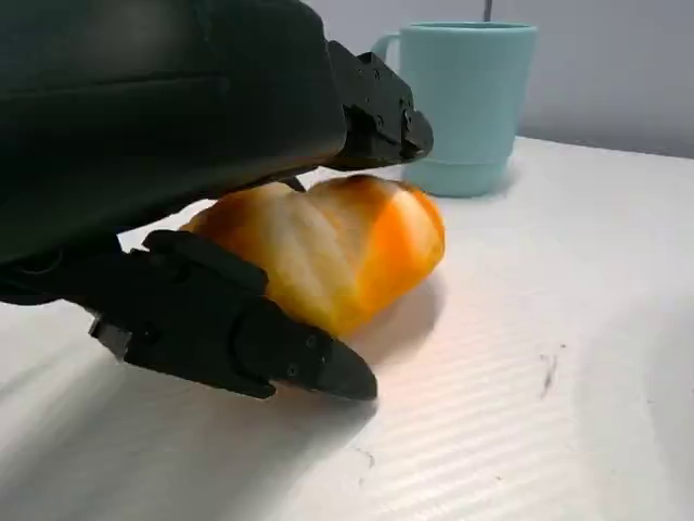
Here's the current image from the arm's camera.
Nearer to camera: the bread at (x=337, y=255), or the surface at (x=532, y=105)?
The bread at (x=337, y=255).

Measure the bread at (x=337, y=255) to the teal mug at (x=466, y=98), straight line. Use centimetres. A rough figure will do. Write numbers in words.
Seventeen centimetres.

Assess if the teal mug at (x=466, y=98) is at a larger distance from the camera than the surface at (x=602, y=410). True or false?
True.

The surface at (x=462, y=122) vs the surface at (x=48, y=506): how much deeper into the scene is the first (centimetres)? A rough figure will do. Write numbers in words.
Fourteen centimetres.

